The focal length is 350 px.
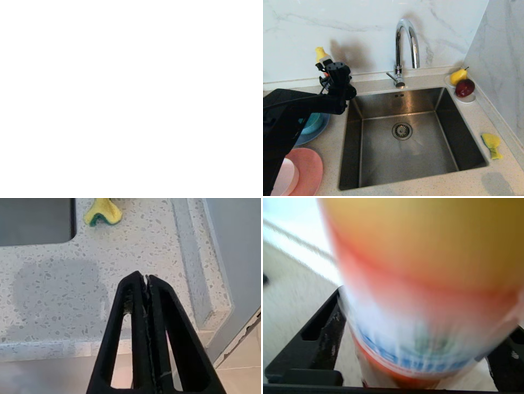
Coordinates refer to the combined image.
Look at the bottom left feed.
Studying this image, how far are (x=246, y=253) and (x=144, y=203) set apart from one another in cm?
14.8

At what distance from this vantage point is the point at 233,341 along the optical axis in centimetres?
28.0

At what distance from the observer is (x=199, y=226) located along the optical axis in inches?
11.48

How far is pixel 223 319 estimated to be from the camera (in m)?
0.275

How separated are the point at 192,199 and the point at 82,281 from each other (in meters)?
0.119

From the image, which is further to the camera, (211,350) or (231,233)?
(211,350)

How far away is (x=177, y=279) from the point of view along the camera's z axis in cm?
31.4

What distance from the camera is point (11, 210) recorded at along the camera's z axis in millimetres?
621

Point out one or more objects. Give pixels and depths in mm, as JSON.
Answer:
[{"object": "sink", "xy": [14, 219], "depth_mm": 610}]

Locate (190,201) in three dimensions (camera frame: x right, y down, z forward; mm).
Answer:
(52, -82, 304)

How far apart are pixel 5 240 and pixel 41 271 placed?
0.322m

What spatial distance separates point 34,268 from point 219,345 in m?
0.175

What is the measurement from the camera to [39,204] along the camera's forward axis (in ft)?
2.066

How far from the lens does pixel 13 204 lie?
627 mm

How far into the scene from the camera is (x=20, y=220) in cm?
60.9

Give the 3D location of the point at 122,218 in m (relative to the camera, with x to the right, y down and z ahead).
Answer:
(-0.009, -0.076, 0.341)
